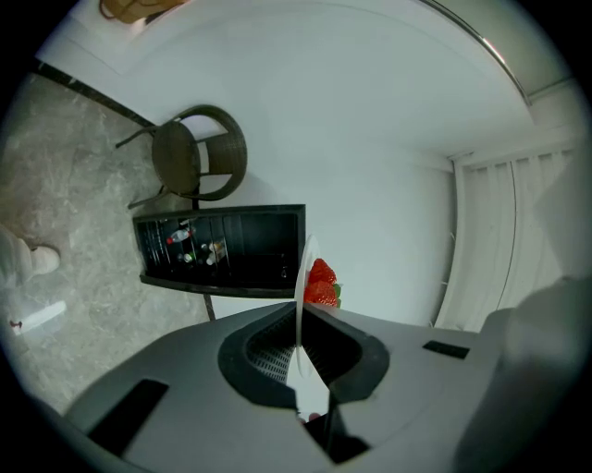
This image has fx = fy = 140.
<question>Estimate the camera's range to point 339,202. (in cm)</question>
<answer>108.9 cm</answer>
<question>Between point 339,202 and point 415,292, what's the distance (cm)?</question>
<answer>132.6 cm</answer>
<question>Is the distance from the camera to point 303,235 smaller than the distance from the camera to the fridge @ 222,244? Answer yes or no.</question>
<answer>Yes</answer>
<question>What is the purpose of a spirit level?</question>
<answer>A spirit level is used to check whether a surface is perfectly horizontal or vertical.</answer>
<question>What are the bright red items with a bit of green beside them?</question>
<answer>Strawberries</answer>
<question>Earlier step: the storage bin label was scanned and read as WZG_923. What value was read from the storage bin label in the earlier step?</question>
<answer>The storage bin label was read as WZG_923.</answer>
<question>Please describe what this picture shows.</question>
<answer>A wide-angle, sideways view shows a gripper holding a thin white object with red strawberries beside it, in a room with a dark chair, an open black cabinet holding a few bottles, pale walls and a grey floor.</answer>
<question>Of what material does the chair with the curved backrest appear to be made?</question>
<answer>Dark woven wicker or rattan</answer>
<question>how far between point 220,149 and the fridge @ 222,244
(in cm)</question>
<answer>64.1 cm</answer>
